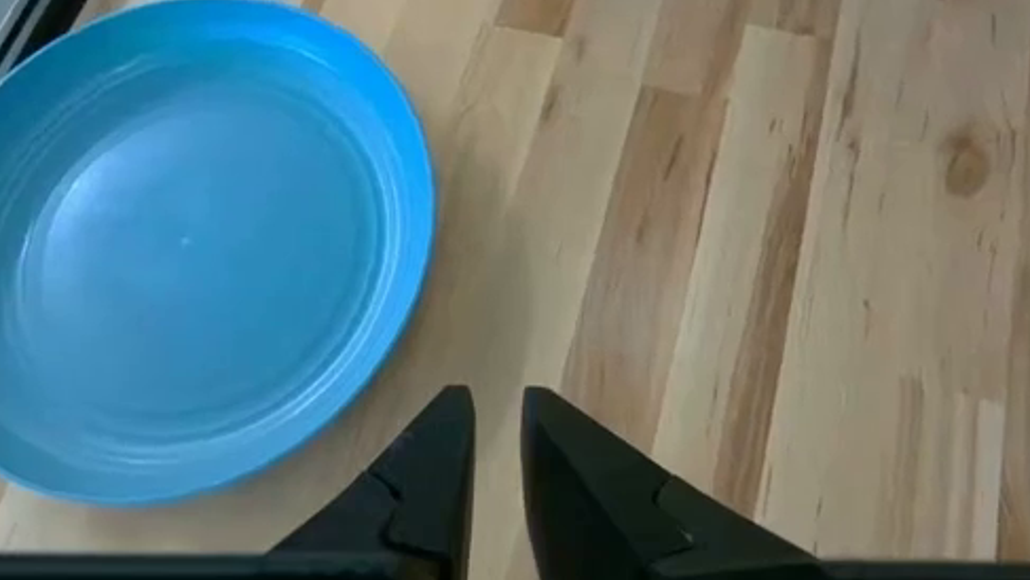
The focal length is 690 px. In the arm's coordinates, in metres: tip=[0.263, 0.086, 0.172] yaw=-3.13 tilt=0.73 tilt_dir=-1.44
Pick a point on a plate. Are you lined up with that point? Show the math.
Plate: pixel (166, 257)
Spot straight below the gripper: (520, 514)
Error right in the picture ≈ -0.165 m
Error up in the picture ≈ 0.120 m
Picture right, in the arm's axes = (cos(yaw), sin(yaw)) = (cos(-3.13), sin(-3.13)) = (-1.000, -0.012)
Picture up, in the arm's axes = (-sin(yaw), cos(yaw)) = (0.012, -1.000)
Move = error right × picture right + error up × picture up = -0.165 × (-1.000, -0.012) + 0.120 × (0.012, -1.000) = (0.166, -0.118) m
Goal = tip + move = (0.263, 0.086) + (0.166, -0.118) = (0.429, -0.032) m
Distance to move = √(0.166² + (-0.118)²) = 0.204 m
Lined up (within 0.02 m)? 0.204 ≥ 0.02, so no
